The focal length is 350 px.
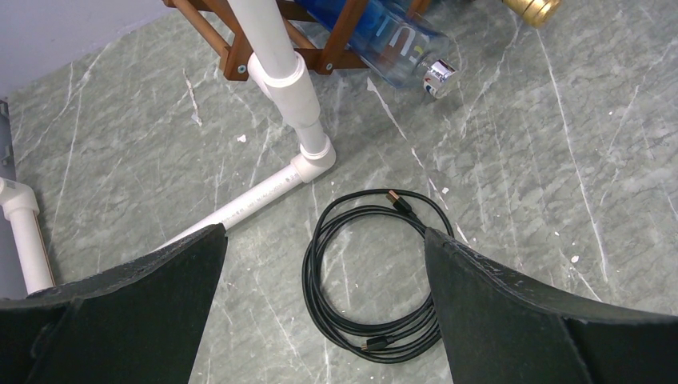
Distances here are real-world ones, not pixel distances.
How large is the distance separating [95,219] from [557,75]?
601 millimetres

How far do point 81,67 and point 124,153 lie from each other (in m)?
0.187

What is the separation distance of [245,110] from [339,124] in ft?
0.430

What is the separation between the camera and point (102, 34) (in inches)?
20.70

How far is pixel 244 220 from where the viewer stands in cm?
41.1

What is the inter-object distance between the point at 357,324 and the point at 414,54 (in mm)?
277

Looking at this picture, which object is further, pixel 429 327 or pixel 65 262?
pixel 65 262

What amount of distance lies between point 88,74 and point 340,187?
0.442 m

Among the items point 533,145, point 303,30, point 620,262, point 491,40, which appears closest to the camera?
point 620,262

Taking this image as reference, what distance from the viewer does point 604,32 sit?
0.409 metres

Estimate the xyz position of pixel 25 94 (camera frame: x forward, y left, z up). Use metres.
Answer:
(0.531, 0.486, 0.154)

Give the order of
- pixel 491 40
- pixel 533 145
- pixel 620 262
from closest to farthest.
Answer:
pixel 620 262, pixel 533 145, pixel 491 40

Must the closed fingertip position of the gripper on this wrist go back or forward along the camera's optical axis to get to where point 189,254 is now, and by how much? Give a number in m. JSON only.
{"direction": "back", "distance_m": 0.036}

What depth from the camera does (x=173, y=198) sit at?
0.436 m

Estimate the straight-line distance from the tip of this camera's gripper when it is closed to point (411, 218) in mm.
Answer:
226

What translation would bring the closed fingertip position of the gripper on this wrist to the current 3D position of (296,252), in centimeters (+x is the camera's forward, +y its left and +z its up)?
(24.0, 4.1, -4.8)

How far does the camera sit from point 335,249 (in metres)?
0.383

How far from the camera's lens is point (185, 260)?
0.111 m

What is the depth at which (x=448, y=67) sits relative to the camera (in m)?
0.334

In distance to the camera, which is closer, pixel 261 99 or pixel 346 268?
pixel 346 268

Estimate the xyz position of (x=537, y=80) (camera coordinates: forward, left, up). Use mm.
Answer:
(404, -236, 134)

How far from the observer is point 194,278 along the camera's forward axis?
0.117 m

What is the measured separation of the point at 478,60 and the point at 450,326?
399 millimetres

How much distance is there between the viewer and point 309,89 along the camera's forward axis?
0.882ft

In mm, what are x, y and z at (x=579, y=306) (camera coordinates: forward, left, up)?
(69, -48, -22)

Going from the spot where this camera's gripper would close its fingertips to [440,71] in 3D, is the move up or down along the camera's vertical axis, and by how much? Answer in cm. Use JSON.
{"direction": "up", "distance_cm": 13.6}

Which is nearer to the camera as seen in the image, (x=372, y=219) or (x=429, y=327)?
(x=429, y=327)
